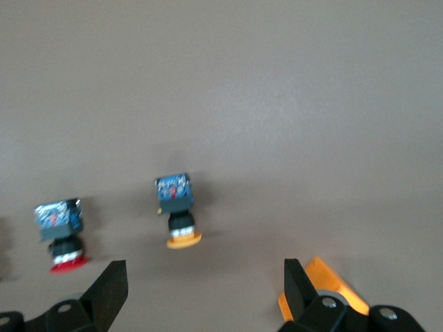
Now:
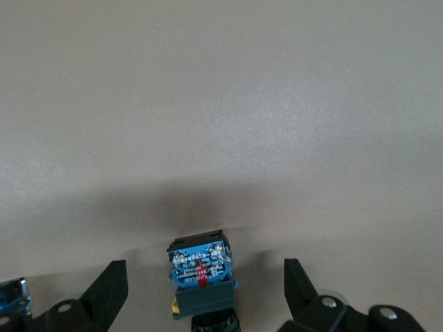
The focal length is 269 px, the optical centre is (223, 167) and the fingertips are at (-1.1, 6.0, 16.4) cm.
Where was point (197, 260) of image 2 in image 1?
[170, 185]
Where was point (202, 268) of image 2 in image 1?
[173, 189]
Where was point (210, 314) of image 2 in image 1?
[178, 214]
